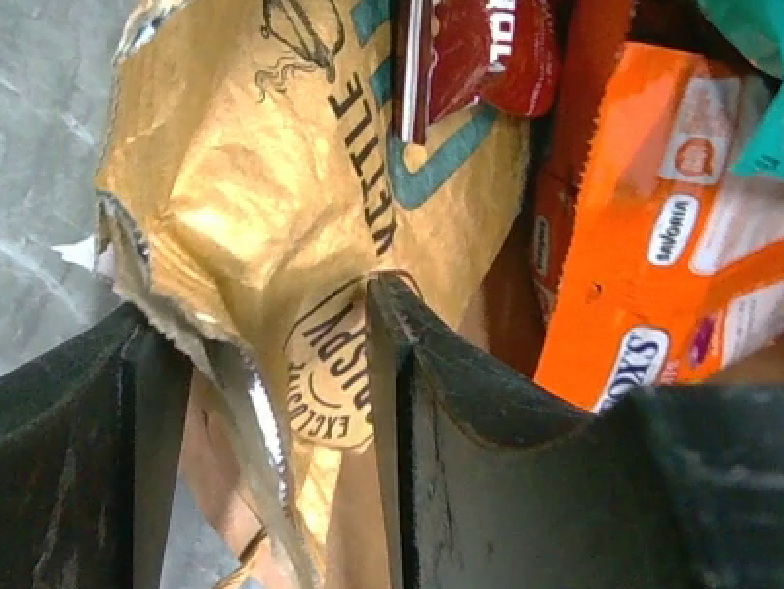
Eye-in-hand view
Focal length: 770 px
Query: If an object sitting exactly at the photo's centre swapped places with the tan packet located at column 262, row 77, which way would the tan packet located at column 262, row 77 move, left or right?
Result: Right
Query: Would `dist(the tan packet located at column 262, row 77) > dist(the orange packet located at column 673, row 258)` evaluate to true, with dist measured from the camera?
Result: No
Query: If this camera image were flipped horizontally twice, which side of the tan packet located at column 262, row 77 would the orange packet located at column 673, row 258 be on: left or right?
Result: Right
